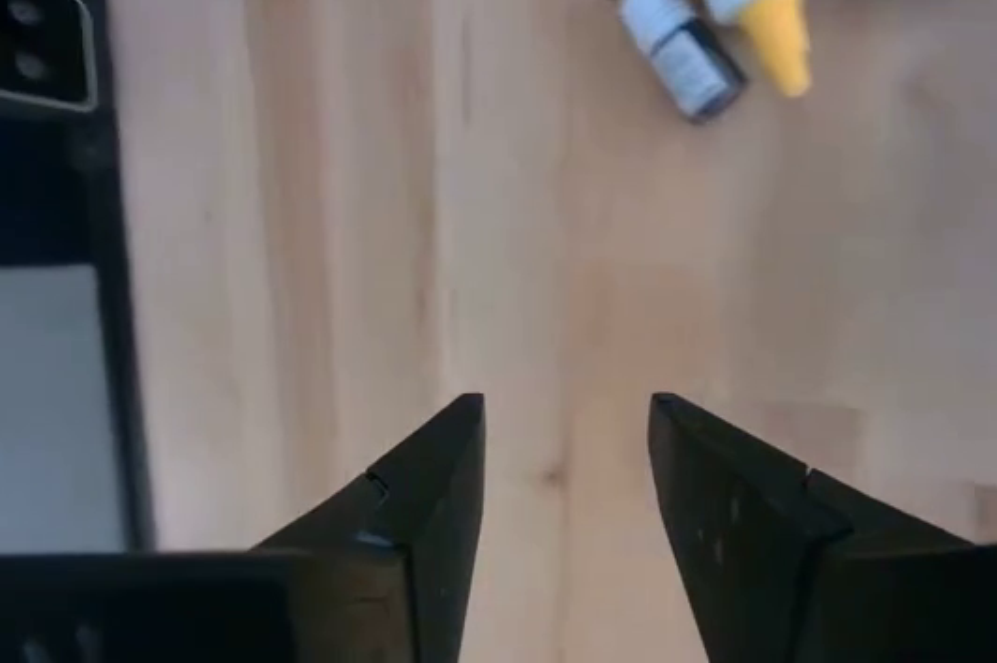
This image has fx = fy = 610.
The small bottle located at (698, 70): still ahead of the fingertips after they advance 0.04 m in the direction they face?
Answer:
Yes
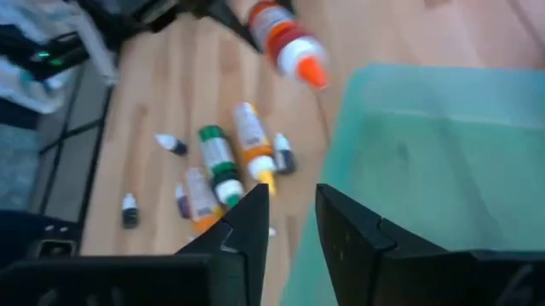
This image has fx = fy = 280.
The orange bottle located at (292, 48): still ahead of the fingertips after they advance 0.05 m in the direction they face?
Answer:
Yes
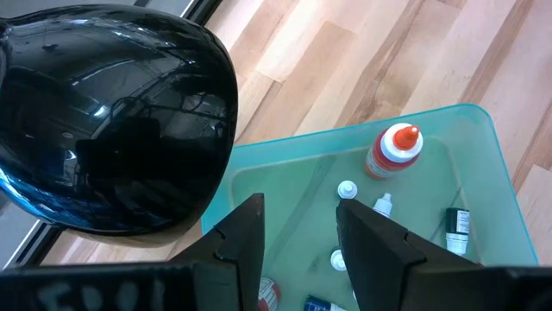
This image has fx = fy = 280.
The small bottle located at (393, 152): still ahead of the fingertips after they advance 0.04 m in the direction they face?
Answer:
Yes
